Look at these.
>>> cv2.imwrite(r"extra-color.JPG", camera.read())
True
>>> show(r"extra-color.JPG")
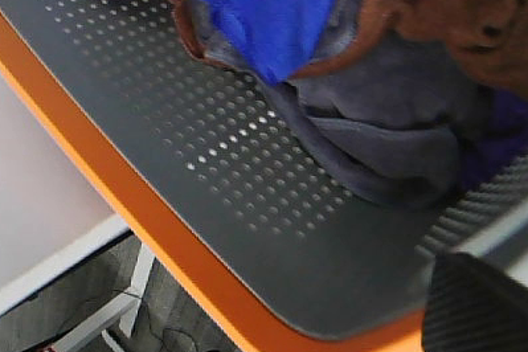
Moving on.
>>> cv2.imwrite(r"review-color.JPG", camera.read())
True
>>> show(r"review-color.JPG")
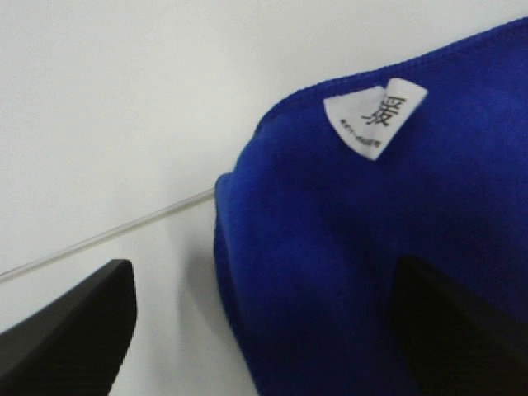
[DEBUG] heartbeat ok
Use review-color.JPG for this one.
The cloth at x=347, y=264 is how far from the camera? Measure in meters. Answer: Close to 0.134 m.
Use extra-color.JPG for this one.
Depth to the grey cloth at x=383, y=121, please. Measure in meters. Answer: The grey cloth at x=383, y=121 sits about 0.375 m away.
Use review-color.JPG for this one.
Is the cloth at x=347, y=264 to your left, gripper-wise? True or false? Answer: False.
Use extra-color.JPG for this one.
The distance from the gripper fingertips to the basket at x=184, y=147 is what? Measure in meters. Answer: It's 0.291 m.
